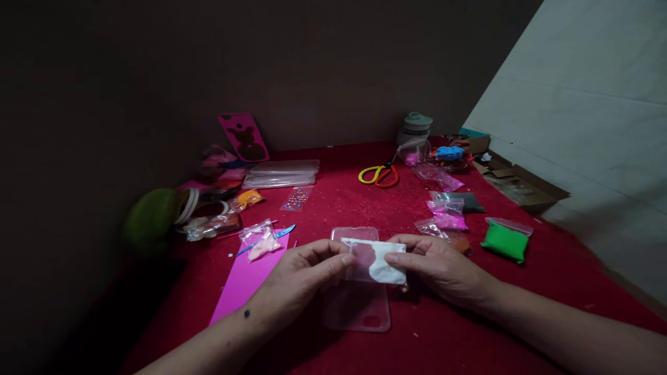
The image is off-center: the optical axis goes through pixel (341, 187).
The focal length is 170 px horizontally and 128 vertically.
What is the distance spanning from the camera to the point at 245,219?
319 mm

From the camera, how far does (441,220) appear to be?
0.903ft

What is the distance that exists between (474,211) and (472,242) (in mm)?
76

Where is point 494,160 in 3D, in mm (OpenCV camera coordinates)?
(1270, -294, 1375)

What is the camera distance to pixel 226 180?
1.297ft

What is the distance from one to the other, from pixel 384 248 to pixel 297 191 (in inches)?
9.64

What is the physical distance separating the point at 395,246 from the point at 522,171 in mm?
1638

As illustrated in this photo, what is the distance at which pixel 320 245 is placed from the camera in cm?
19.5

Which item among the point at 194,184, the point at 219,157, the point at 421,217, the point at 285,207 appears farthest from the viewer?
the point at 219,157

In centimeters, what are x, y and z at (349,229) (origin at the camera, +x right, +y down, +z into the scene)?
(1.2, 9.8, 28.7)

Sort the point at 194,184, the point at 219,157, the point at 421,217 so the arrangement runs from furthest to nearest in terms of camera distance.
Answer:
the point at 219,157
the point at 194,184
the point at 421,217

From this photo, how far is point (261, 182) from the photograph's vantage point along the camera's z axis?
1.264ft

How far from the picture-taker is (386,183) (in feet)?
1.198

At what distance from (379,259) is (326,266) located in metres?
0.062

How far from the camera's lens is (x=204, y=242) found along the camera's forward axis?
0.289m

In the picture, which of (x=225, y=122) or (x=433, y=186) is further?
(x=225, y=122)

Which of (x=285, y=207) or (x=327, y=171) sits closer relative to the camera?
(x=285, y=207)

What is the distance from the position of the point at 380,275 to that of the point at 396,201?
18.6 cm

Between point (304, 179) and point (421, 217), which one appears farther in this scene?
point (304, 179)

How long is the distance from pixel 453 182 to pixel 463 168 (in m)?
0.052

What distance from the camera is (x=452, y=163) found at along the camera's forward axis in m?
0.370

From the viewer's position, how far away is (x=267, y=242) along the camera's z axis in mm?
269

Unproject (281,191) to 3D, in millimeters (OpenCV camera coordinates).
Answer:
(-138, 12, 372)
